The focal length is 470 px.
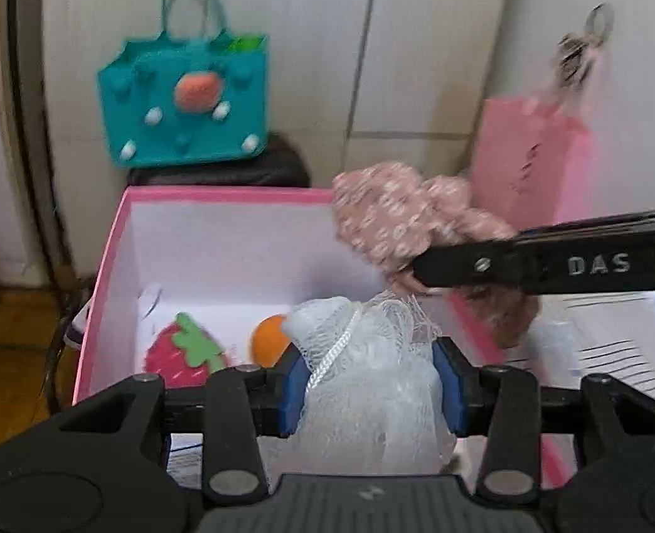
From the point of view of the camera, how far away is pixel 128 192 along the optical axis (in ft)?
0.973

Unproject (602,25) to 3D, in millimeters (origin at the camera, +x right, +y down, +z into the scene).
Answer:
(517, -456, 691)

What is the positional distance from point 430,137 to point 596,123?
1.588 ft

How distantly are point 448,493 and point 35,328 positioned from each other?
4.336 ft

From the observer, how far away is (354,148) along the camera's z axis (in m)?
1.120

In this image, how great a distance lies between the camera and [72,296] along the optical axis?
3.436 ft

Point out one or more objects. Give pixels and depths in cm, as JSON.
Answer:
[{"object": "teal bag", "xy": [183, 107], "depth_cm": 72.5}, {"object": "pink gift bag", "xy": [535, 158], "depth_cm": 82.9}, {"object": "cupboard doors", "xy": [298, 7], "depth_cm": 86.5}]

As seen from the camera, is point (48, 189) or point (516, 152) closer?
point (516, 152)

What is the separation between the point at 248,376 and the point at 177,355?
192mm

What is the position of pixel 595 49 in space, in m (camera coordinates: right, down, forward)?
(0.492, -0.400, 0.698)

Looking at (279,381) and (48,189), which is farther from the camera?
(48,189)

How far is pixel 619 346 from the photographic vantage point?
1.327 feet

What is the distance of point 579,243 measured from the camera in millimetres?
133

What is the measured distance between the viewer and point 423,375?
5.01 inches

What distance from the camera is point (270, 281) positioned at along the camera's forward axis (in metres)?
0.366

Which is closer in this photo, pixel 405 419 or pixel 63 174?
pixel 405 419

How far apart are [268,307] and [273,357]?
0.073 metres

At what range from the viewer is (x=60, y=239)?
1.125 metres
